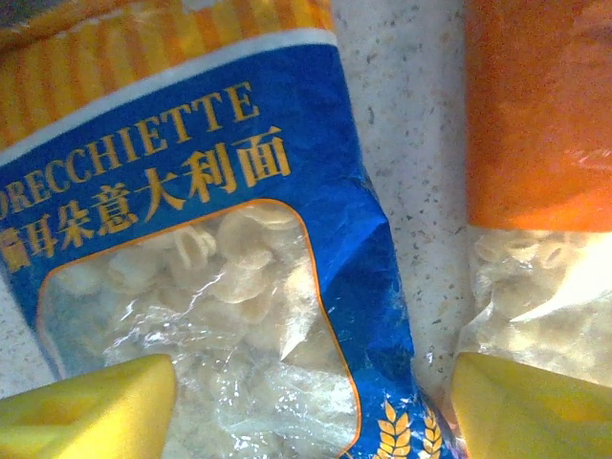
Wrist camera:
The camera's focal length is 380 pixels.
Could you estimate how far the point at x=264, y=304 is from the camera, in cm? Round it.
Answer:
13 cm
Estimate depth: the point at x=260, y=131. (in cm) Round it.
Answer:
12 cm
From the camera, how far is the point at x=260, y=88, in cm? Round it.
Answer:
12 cm
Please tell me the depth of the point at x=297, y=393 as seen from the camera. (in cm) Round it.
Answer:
14 cm
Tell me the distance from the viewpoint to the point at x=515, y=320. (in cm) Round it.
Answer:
13 cm
